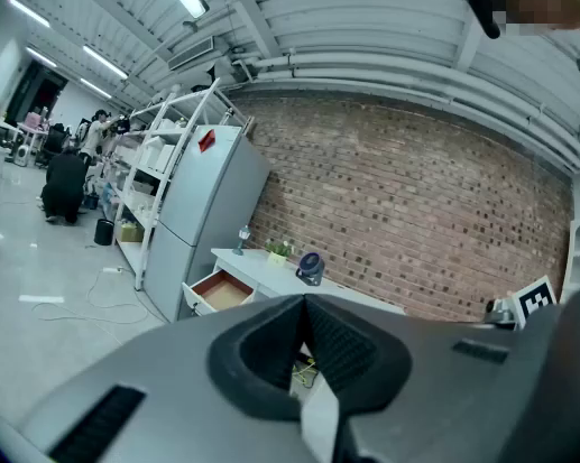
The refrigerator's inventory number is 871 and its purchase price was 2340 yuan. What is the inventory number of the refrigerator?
871
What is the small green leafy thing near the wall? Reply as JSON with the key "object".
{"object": "potted plant"}
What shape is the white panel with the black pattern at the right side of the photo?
Roughly square
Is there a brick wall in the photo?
Yes, there is.
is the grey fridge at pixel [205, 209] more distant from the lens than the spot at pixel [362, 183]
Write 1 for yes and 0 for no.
0
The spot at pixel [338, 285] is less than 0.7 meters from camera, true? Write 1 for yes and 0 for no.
0
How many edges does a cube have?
12 edges
